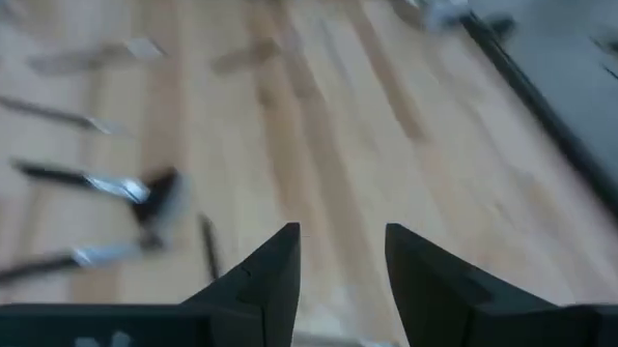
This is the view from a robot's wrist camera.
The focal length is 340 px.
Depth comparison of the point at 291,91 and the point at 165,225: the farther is the point at 291,91.
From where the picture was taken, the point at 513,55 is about 59.0 cm away.
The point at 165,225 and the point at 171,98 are 16.3 cm apart.
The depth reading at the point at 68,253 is 27.4 cm.
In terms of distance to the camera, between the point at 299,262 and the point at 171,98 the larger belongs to the point at 171,98.
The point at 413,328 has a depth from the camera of 8.3 cm.
